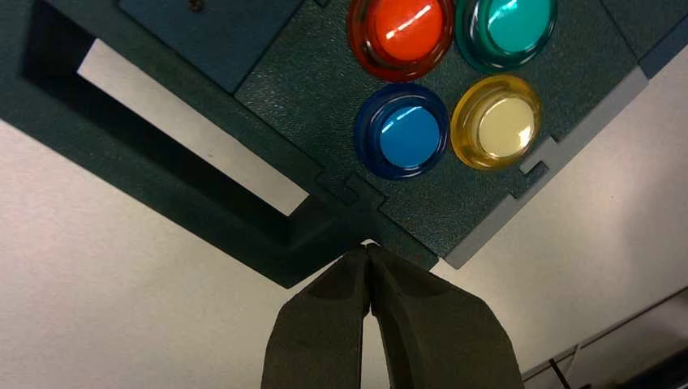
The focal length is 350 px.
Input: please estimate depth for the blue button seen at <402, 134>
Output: The blue button seen at <402, 134> sits about 4.4 inches away.
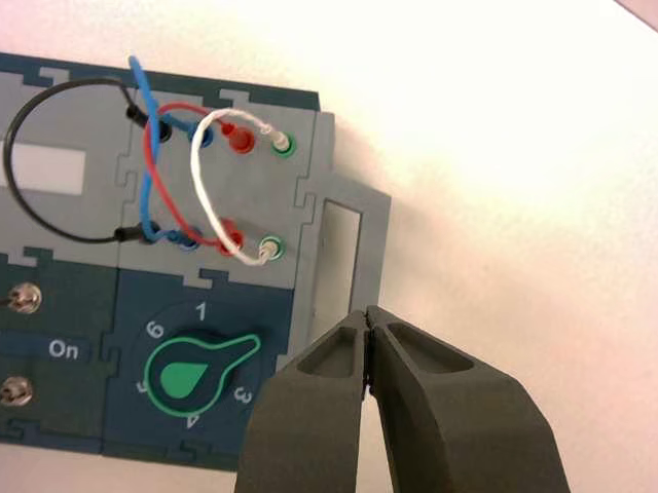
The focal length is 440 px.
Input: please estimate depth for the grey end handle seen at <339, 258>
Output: The grey end handle seen at <339, 258> sits about 13.0 inches away.
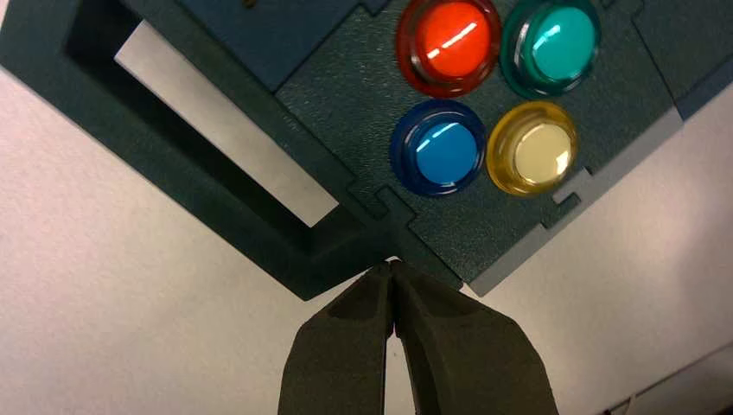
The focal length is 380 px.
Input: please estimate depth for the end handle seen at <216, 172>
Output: The end handle seen at <216, 172> sits about 4.7 inches away.
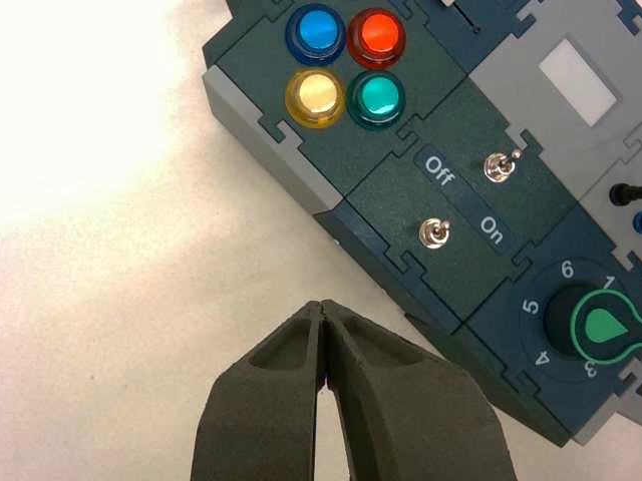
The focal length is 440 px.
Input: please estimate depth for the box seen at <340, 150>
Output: The box seen at <340, 150> sits about 9.5 inches away.
